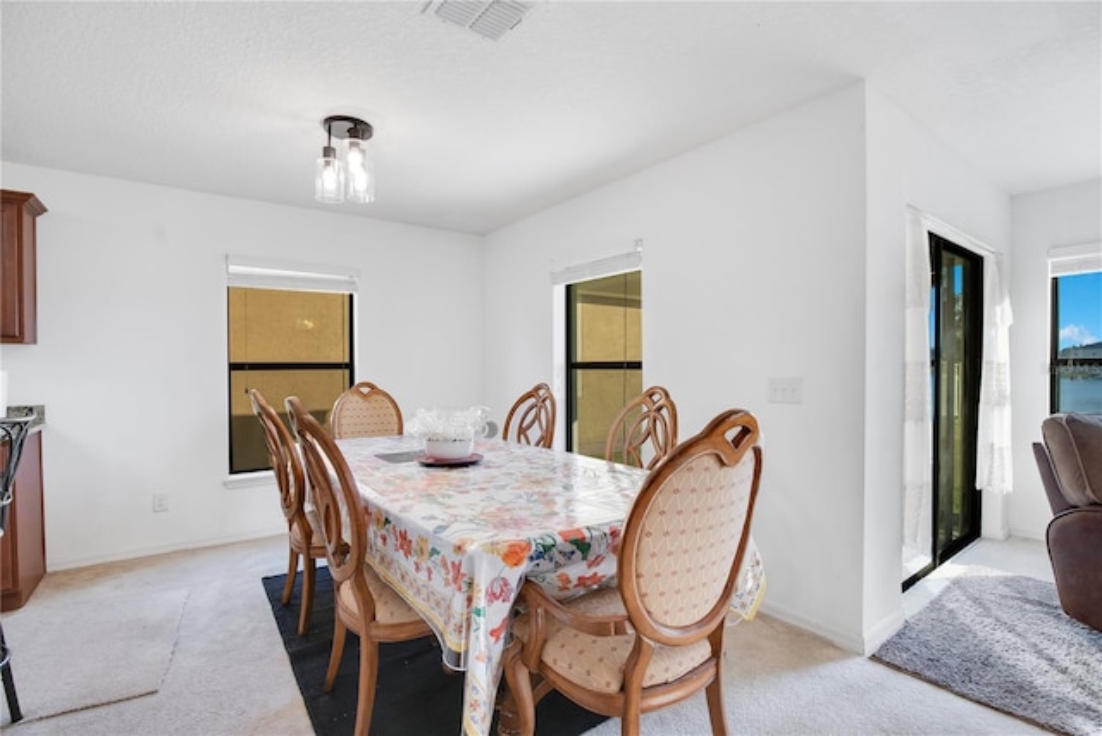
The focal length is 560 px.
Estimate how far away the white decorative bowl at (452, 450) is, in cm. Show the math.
Edges: (424, 449), (474, 449)
Real size ≈ 20.7 cm
Apparent size = 474 − 424 = 50 px
Depth = focal length × real size / apparent size = 560 × 20.7 / 50 = 231.8 cm
